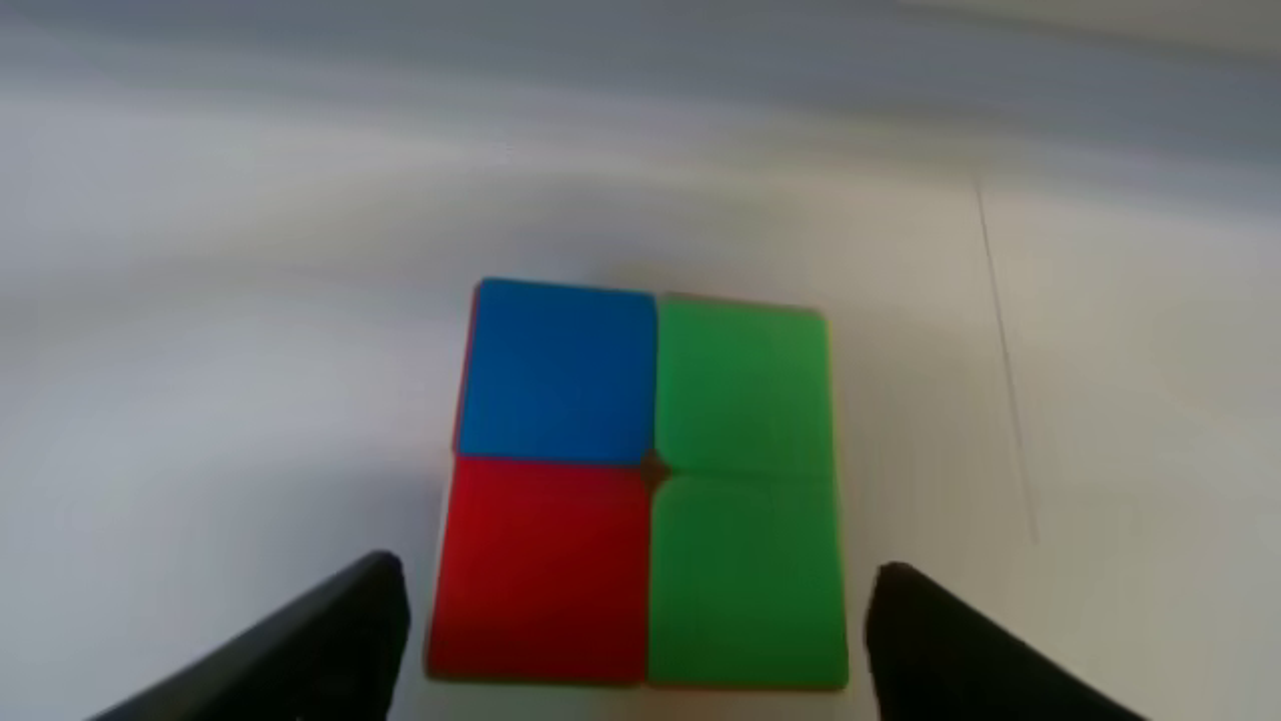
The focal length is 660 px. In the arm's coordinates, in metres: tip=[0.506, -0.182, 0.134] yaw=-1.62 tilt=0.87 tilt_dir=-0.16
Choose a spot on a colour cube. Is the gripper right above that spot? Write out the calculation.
Colour cube: pixel (647, 481)
Spot straight below the gripper: (638, 568)
Error right in the image ~ -0.001 m
Error up in the image ~ 0.010 m
Image right, in the arm's axes = (cos(yaw), sin(yaw)) = (cos(-1.62), sin(-1.62)) = (-0.049, -0.999)
Image up, in the arm's axes = (-sin(yaw), cos(yaw)) = (0.999, -0.049)
Move = error right * image right + error up * image up = -0.001 * (-0.049, -0.999) + 0.010 * (0.999, -0.049) = (0.010, 0.001) m
Target = tip + move = (0.506, -0.182) + (0.010, 0.001) = (0.516, -0.181) m
Distance to move = sqrt(0.010**2 + 0.001**2) = 0.010 m
Lined up (within 0.02 m)? 0.010 < 0.02, so yes
